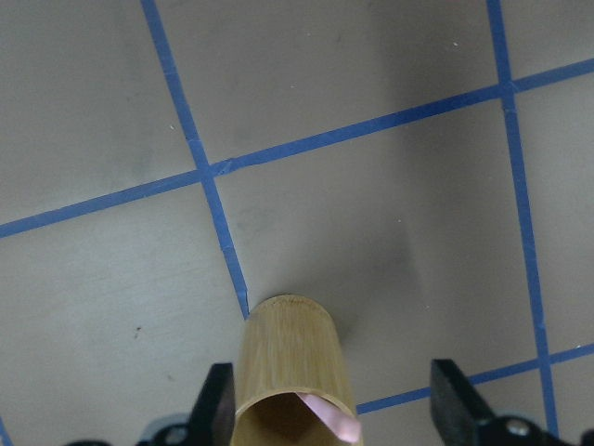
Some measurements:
- How far back from the lens is pixel [177, 233]?
- 13.5 inches
- what depth is the bamboo holder near [292, 358] at
- 10.4 inches
- Report the depth value at pixel [185, 366].
- 14.6 inches
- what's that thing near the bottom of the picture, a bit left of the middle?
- it's a tan, cup-like hollow cylinder lying on its side.
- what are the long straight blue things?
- lines forming a grid on the surface
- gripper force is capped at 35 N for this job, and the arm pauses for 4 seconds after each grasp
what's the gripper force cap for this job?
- 35 N
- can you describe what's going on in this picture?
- a camera looks down at a flat grey surface marked with a grid of blue lines. near the bottom there's a tan, hollow cylinder with something pink at its open end, and dark gripper parts show along the bottom edge.
